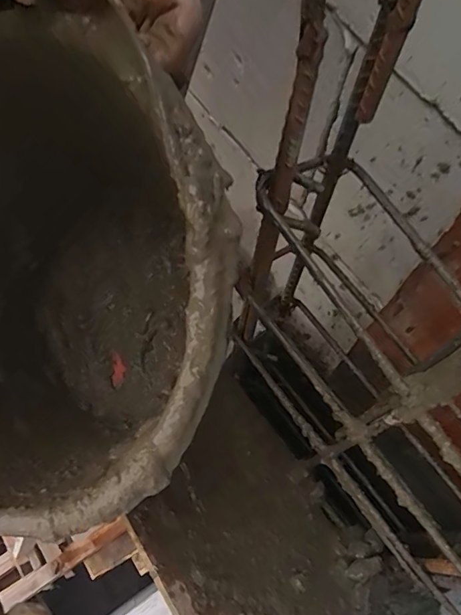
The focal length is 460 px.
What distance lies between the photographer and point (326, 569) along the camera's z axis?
46.7cm

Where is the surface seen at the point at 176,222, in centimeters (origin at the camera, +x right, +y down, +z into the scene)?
(-4.2, -5.6, 35.5)

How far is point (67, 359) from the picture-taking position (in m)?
0.375

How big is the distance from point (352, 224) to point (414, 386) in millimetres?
286

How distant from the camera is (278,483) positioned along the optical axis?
0.510 meters

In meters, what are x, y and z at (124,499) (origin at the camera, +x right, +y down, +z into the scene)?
(-0.045, 0.083, 0.181)

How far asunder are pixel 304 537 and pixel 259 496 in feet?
0.226

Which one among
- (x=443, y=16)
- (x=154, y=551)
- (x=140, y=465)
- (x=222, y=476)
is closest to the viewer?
(x=140, y=465)

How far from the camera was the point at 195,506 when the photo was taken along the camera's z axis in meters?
0.403

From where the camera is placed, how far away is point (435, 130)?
42.1 cm

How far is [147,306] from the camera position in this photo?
366mm

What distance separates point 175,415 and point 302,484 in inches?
15.77

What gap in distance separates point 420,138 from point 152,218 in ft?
0.757

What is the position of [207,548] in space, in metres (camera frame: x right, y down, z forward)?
(-0.020, 0.218, 0.379)

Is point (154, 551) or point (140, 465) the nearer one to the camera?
point (140, 465)

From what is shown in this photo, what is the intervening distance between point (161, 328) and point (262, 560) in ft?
0.821

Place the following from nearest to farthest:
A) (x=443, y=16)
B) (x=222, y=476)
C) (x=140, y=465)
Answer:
(x=140, y=465), (x=443, y=16), (x=222, y=476)

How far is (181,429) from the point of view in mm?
184

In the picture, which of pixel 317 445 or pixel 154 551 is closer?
pixel 154 551

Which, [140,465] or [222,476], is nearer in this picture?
[140,465]

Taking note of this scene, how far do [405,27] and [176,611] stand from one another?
40.2 centimetres

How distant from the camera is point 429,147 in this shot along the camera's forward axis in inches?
17.01

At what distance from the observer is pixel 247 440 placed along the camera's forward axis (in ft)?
1.746
